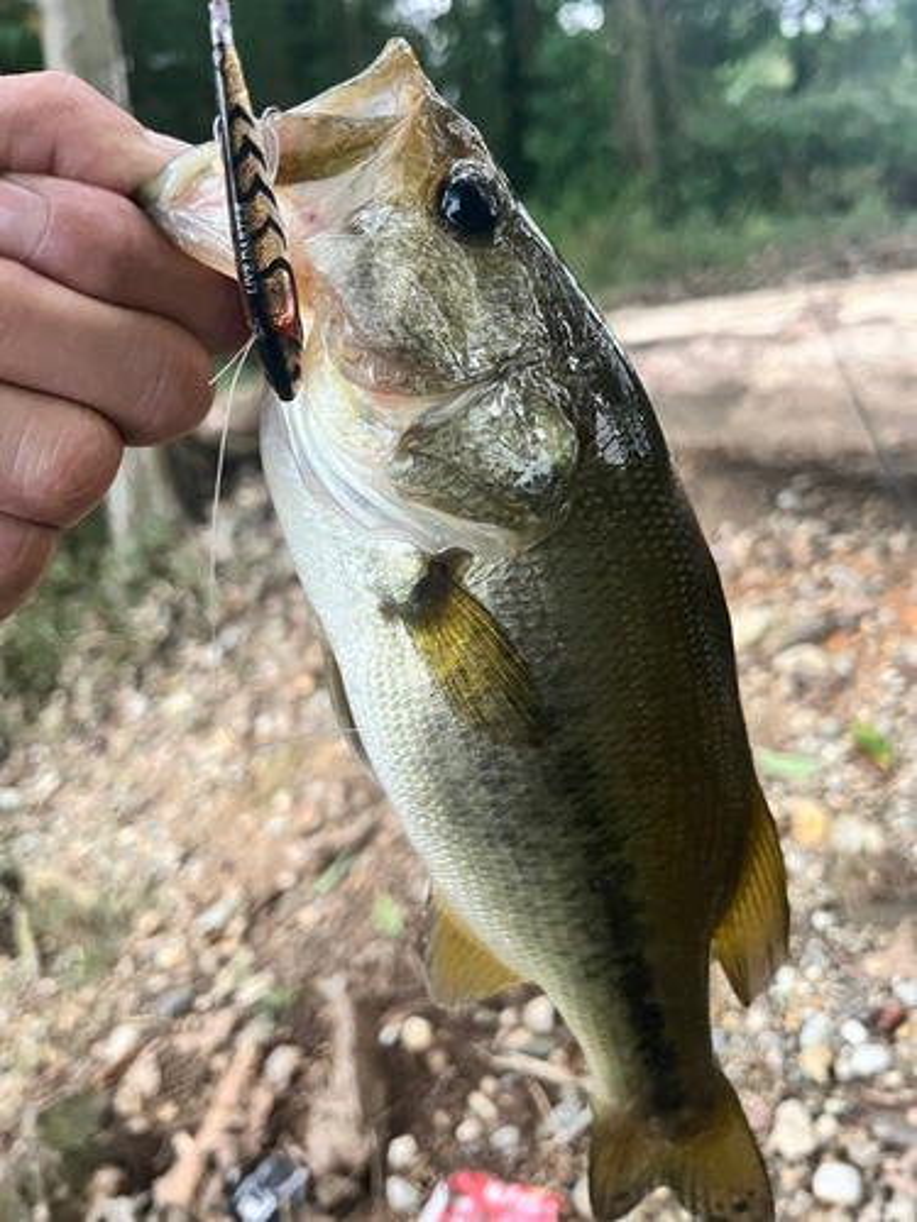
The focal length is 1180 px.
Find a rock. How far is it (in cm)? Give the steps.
Position in the image: (74, 1120)
Edge pixels: (40, 1137), (111, 1098)
Span in pixels = √((111 - 40)² + (1137 - 1098)²) = 81 px
Physical span ≈ 5.0 cm
Depth = focal length × physical span / span in pixels = 1180 × 5.0 / 81 = 72.8 cm
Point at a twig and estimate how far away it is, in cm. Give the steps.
Position in the image: (209, 1132)
Edge pixels: (167, 1206), (257, 1047)
Span in pixels = √((257 - 167)² + (1206 - 1047)²) = 183 px
Physical span ≈ 11.0 cm
Depth = focal length × physical span / span in pixels = 1180 × 11.0 / 183 = 70.9 cm
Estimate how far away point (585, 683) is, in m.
0.421
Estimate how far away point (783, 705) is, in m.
0.982
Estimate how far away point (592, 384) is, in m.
0.417
